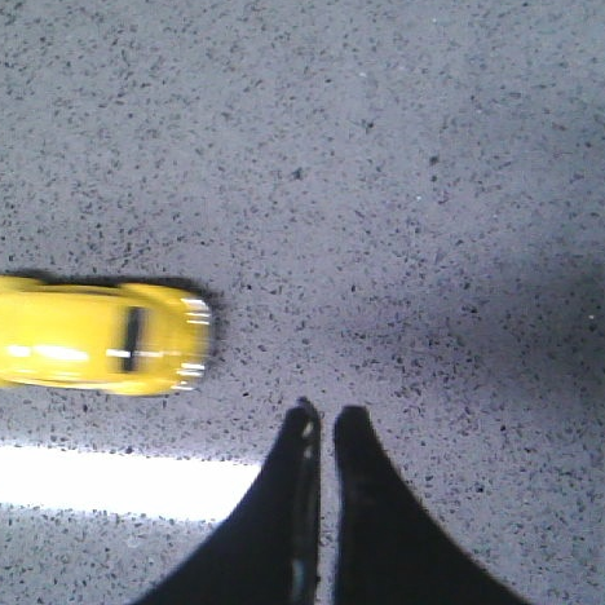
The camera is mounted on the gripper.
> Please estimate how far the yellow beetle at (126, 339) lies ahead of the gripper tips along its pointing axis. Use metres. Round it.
Around 0.12 m.
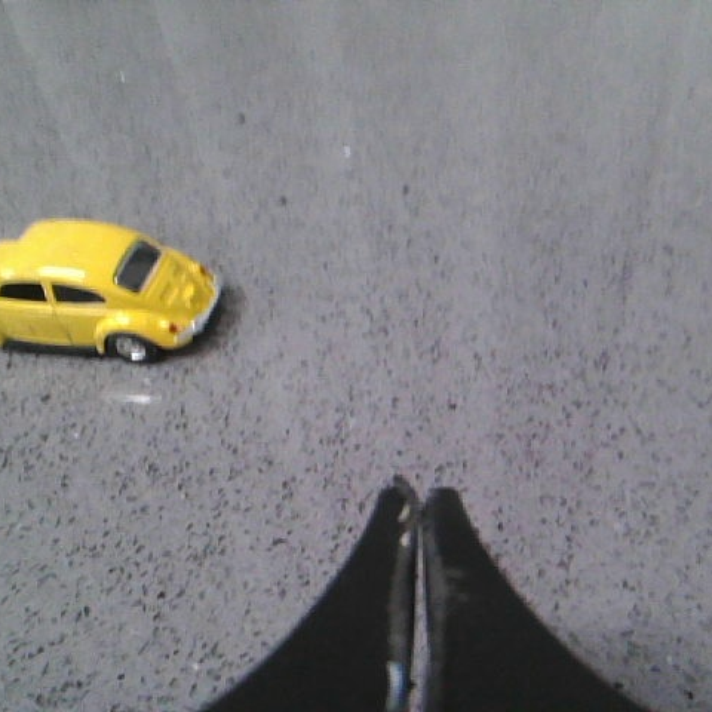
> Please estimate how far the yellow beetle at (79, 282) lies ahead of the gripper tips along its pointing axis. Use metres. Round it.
Around 0.15 m.
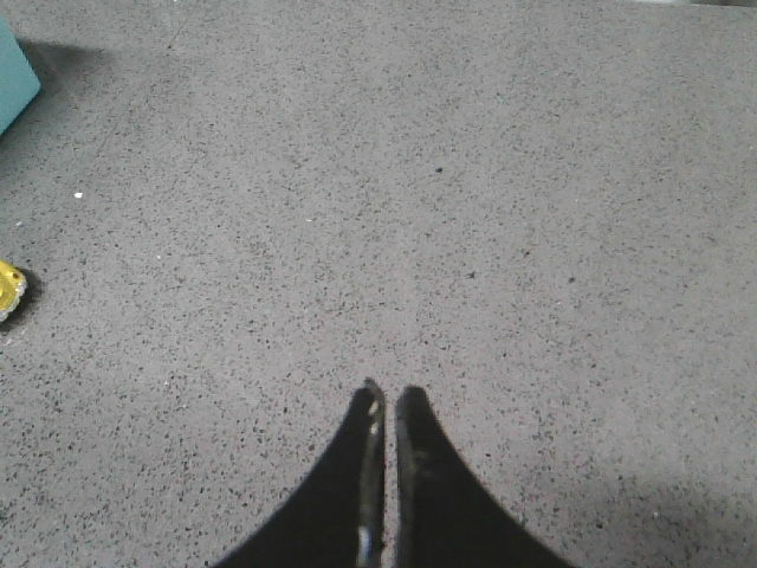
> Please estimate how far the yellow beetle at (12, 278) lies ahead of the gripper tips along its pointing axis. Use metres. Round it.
Around 0.26 m.
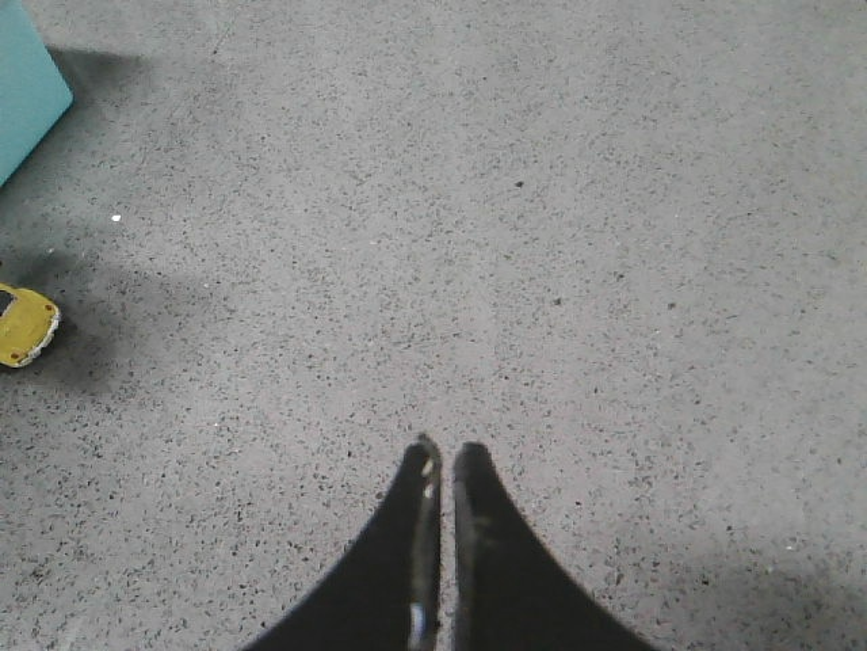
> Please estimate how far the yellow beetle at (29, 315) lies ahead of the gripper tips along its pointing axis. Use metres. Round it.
Around 0.26 m.
